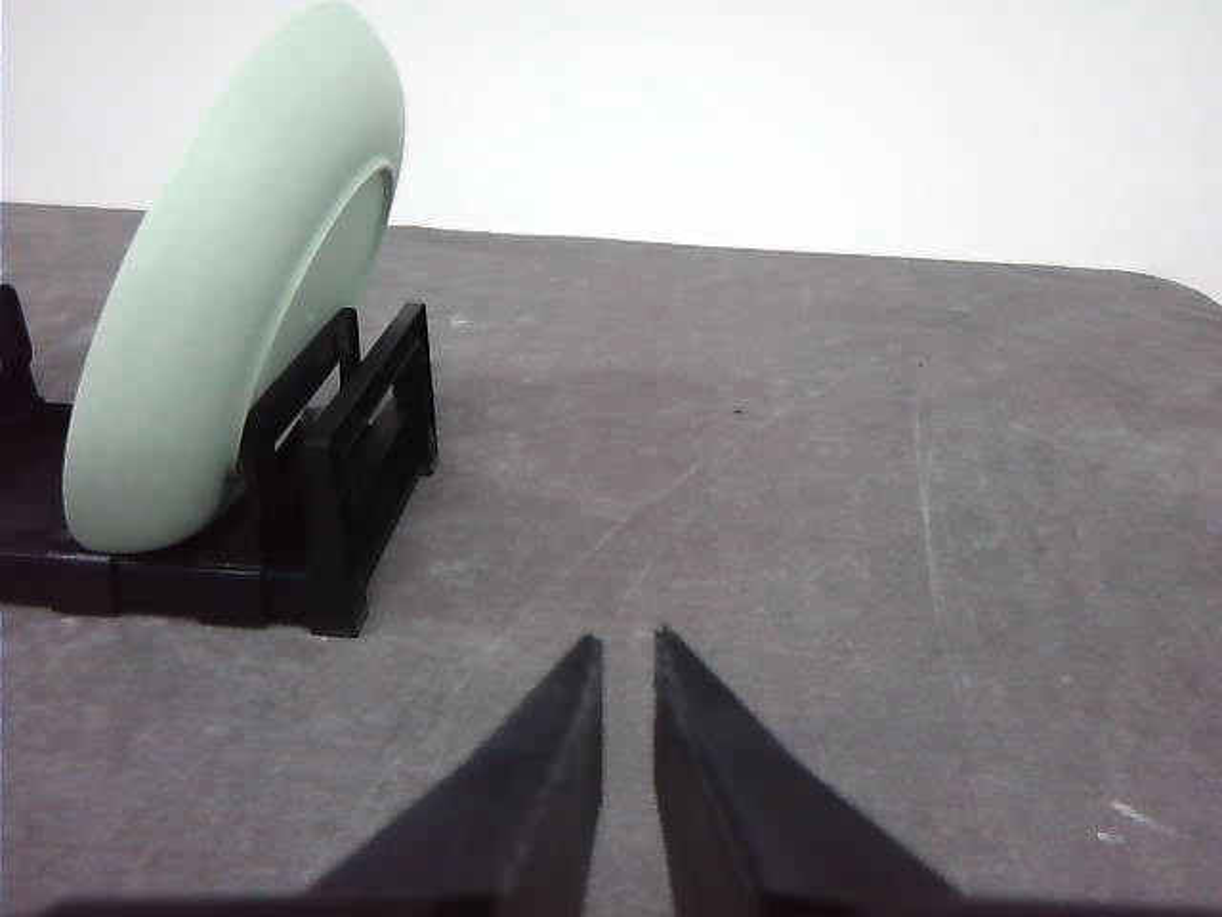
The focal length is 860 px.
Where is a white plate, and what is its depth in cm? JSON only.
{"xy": [256, 243], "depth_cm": 22.2}
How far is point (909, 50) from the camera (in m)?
0.628
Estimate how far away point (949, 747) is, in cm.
27.2
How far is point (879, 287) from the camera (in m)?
0.637
